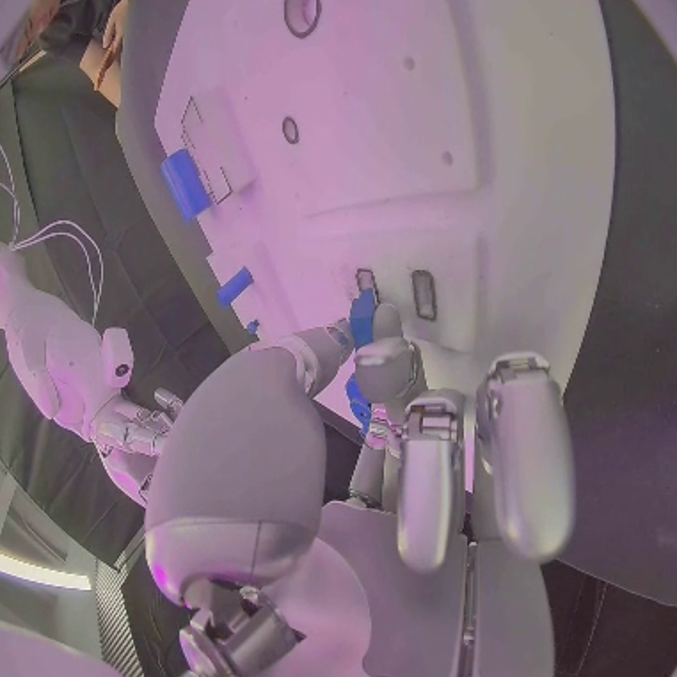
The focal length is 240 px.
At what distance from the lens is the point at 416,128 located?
0.247ft

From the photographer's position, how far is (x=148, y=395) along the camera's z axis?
0.909 meters

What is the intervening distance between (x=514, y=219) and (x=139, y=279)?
46.04 inches

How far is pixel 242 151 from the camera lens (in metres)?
0.150

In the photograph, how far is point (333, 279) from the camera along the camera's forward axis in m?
0.163

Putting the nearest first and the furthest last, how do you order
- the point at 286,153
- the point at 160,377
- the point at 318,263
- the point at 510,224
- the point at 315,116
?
the point at 510,224
the point at 315,116
the point at 286,153
the point at 318,263
the point at 160,377

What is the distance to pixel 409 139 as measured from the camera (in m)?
0.079

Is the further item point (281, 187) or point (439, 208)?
point (281, 187)

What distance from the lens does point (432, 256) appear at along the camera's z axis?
10.2 cm

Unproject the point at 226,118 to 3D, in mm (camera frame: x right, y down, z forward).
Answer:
(-78, -127, 135)

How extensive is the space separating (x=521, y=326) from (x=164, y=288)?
1193mm

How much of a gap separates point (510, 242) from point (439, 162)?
0.037m

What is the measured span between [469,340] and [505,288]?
0.029 meters

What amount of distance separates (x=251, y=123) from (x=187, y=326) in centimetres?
113.8

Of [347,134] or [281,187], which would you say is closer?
[347,134]

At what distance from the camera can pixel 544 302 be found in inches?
3.14

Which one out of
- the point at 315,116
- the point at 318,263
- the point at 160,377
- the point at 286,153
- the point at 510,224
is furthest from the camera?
the point at 160,377

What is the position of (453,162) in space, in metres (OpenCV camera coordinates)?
(0.041, -0.052, 0.074)

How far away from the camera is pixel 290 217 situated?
16.0 centimetres

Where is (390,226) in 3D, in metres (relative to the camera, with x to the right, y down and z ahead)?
(0.025, -0.045, 0.113)

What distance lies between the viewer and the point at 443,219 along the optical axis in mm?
95

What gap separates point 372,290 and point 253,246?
0.127 meters
